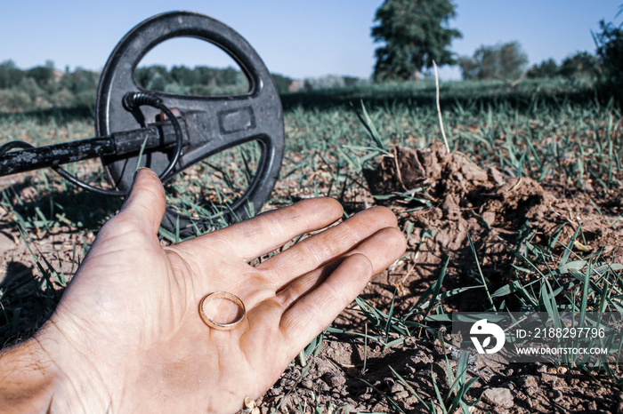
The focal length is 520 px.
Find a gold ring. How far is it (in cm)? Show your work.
Position in the image: (222, 297)
Opposite edges: (199, 308), (246, 312)
Apparent size = √((246 − 199)² + (312 − 308)²) = 47 px
Actual size ≈ 2.1 cm
Depth = focal length × actual size / apparent size = 520 × 2.1 / 47 = 23.2 cm
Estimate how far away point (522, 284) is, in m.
0.256
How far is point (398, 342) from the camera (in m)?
0.234
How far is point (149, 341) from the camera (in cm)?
21.1
